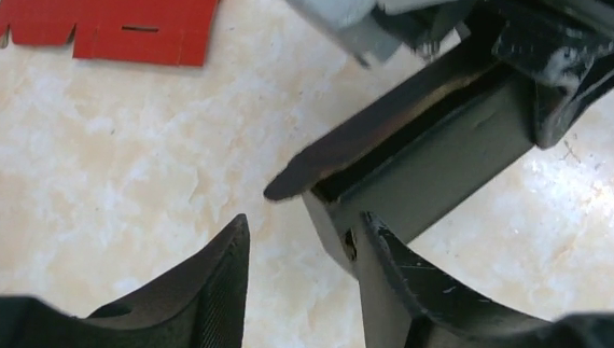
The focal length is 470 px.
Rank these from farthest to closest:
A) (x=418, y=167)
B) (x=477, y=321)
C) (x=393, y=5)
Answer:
(x=418, y=167), (x=393, y=5), (x=477, y=321)

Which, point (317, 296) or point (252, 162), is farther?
point (252, 162)

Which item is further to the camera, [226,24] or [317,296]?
[226,24]

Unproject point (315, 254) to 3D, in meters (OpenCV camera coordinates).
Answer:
(0.006, 0.057, 0.332)

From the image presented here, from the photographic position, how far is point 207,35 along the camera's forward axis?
36.5 cm

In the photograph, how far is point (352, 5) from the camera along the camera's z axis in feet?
0.36

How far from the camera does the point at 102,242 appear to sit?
1.196 ft

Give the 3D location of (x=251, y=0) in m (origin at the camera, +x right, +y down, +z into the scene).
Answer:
(-0.046, -0.144, 0.383)

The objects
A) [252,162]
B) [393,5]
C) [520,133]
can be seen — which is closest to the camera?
[393,5]

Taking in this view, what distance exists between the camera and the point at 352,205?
0.562ft

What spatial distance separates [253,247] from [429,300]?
0.05 metres

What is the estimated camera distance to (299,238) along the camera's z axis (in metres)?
0.34

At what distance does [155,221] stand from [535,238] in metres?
0.27

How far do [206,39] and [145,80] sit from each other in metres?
0.07

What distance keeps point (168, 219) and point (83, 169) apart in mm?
89

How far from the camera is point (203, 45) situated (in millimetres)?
364

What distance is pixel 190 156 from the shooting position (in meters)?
0.36

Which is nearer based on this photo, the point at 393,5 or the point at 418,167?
the point at 393,5

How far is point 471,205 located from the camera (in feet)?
1.05

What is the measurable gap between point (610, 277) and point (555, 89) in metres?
0.18

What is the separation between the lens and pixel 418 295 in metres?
0.09

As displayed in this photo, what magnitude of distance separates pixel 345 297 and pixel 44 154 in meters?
0.28

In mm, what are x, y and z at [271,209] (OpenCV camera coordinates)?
(-26, 26, 345)
